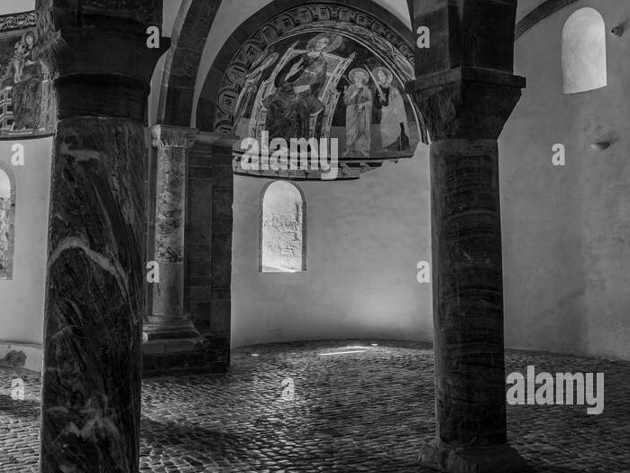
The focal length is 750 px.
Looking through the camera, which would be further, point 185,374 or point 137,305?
point 185,374

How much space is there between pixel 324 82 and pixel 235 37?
344 cm

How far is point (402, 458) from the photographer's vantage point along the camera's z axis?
615 cm

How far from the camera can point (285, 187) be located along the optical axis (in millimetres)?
15573

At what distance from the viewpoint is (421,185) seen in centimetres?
1534

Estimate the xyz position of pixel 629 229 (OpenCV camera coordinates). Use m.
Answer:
(4.90, -0.12, 11.91)

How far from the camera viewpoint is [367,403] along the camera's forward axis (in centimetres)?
857

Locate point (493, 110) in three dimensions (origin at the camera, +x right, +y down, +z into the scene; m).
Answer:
(1.38, -0.98, 5.82)

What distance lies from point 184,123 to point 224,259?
6.92 ft

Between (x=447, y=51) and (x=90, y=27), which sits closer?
(x=90, y=27)

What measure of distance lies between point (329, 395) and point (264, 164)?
648 centimetres

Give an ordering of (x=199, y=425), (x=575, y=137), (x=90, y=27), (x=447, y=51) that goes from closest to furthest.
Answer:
(x=90, y=27)
(x=447, y=51)
(x=199, y=425)
(x=575, y=137)

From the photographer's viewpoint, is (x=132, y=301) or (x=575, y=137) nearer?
(x=132, y=301)

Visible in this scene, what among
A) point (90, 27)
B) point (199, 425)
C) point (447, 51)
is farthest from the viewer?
point (199, 425)

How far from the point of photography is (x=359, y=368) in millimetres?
11412

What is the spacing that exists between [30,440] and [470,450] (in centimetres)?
371

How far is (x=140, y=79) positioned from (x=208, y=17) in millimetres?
6812

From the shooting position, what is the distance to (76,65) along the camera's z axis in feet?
12.4

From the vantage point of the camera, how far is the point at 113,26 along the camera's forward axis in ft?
12.5

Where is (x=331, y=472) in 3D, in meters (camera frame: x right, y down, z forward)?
(0.12, 1.75, 5.69)

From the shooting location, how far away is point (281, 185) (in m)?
15.5

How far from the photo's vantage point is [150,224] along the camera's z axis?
11014 millimetres

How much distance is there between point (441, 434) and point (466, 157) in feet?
6.97
